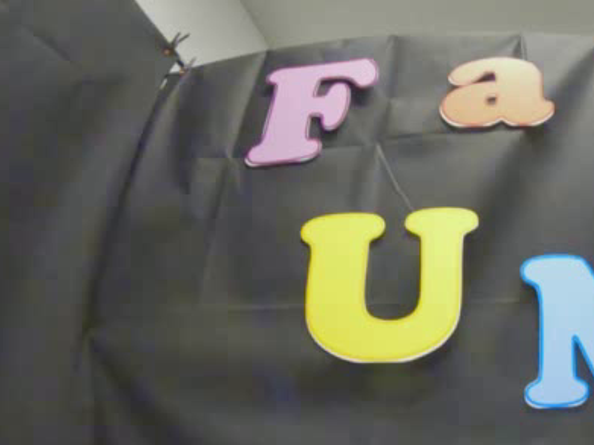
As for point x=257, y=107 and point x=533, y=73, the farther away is point x=257, y=107.
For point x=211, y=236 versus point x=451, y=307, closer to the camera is point x=451, y=307.
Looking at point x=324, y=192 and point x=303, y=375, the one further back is point x=324, y=192.
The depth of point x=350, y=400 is 0.82 m.
